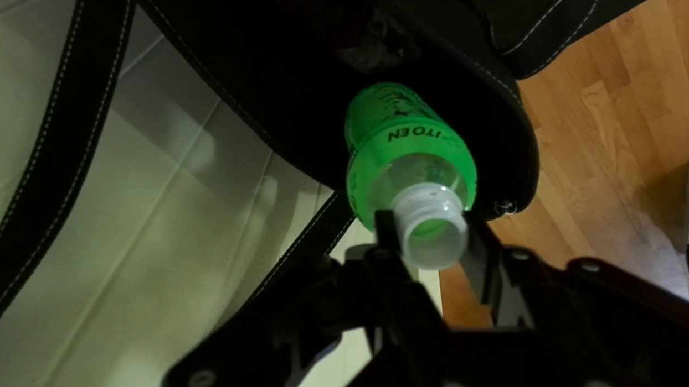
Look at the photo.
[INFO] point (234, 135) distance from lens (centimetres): 43.8
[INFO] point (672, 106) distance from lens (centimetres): 105.3
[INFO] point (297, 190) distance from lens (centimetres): 48.7
